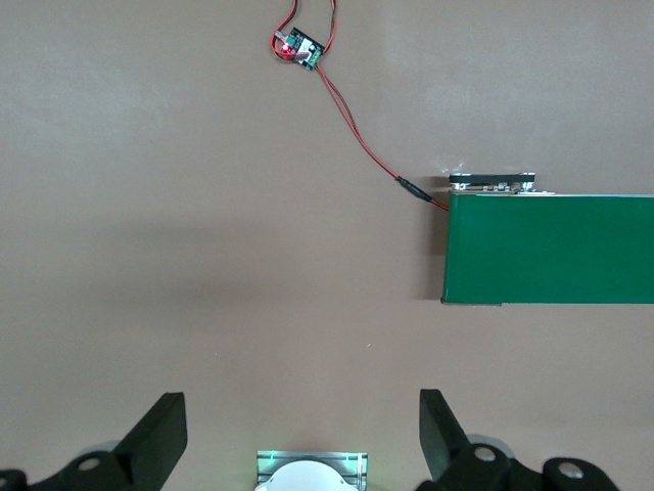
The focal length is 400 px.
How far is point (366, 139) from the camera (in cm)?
56.2
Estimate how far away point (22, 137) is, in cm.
56.8
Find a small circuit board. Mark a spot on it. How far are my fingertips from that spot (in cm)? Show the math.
Where the fingertips would meet: pixel (305, 399), depth ~ 16.4 cm
Small circuit board: pixel (302, 50), depth ~ 52.5 cm
Forward = object depth - fingertip depth = 52.5 - 16.4 = 36.1 cm
Right of the fingertips ~ -2.6 cm
Down from the fingertips ~ -32.8 cm
Distance = sqrt(forward**2 + right**2 + down**2) = sqrt(36.1**2 + (-2.6)**2 + (-32.8)**2) = 48.8 cm
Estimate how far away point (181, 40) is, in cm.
53.3
